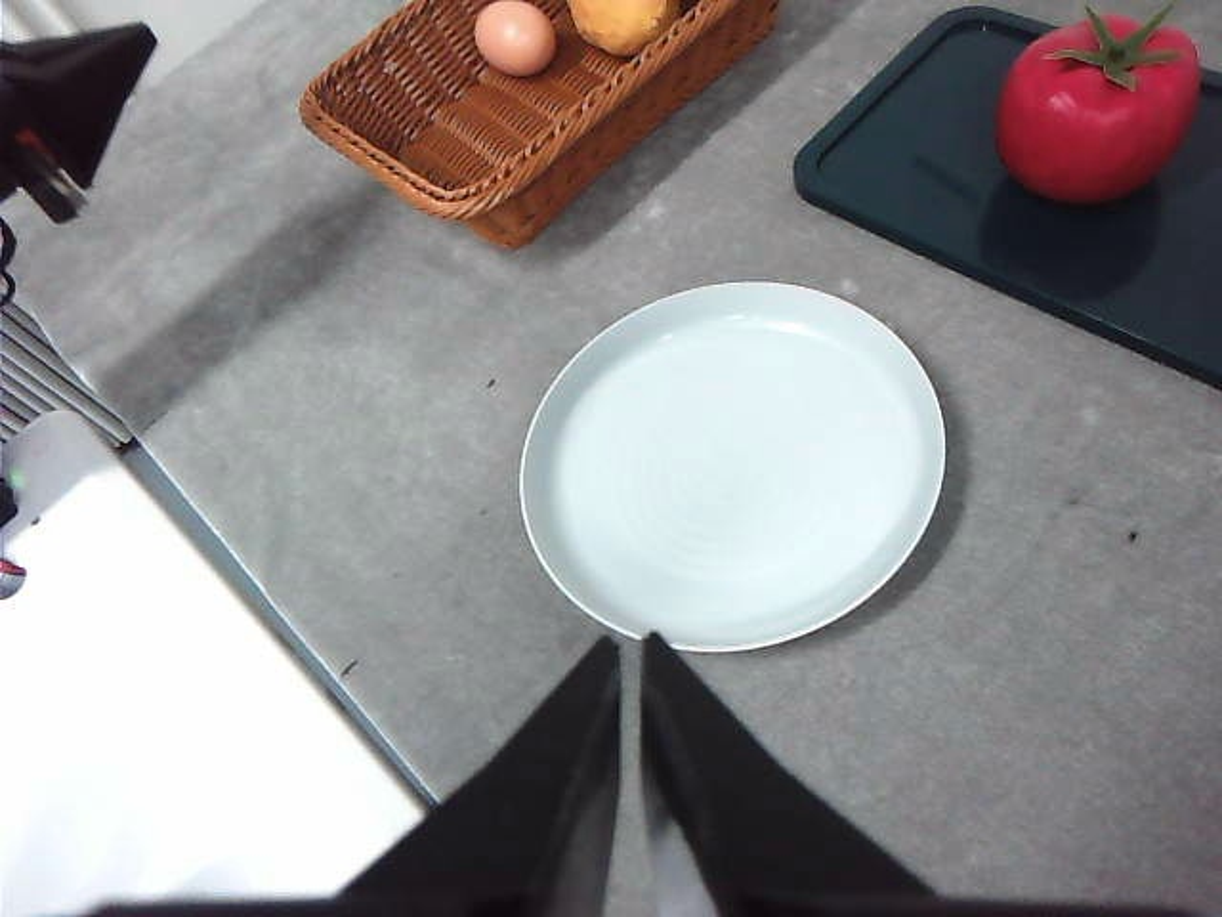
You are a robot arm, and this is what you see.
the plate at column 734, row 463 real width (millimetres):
184
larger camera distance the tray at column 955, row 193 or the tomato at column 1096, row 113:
tray
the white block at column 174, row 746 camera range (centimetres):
39.3
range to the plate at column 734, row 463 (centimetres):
38.7
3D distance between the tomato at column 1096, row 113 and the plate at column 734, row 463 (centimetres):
20.7
